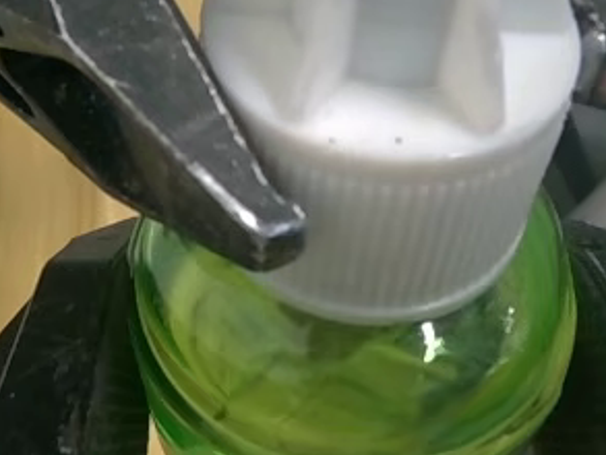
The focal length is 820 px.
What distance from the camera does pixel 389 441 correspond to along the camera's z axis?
0.219ft

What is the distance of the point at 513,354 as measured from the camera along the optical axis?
69mm

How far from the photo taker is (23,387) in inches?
2.52

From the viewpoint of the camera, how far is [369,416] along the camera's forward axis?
6.6 cm

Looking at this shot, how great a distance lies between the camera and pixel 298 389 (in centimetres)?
6.5

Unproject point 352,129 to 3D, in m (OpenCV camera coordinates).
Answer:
(0.003, -0.007, 0.053)

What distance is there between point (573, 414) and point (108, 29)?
53 mm

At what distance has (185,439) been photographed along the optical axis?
72 millimetres

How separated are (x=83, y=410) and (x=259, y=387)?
0.014 m

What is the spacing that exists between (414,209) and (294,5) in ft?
0.053

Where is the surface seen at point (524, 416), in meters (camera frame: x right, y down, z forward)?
(0.018, 0.016, 0.070)

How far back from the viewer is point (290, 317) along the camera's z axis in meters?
0.063

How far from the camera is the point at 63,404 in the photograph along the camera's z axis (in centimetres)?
6.3

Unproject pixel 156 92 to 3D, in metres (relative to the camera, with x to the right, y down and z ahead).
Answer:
(-0.011, -0.010, 0.060)

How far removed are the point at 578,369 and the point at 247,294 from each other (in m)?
0.032

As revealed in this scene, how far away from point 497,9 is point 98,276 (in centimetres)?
4.1

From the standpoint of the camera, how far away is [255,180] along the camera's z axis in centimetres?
5.9

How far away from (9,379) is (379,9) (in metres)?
0.040
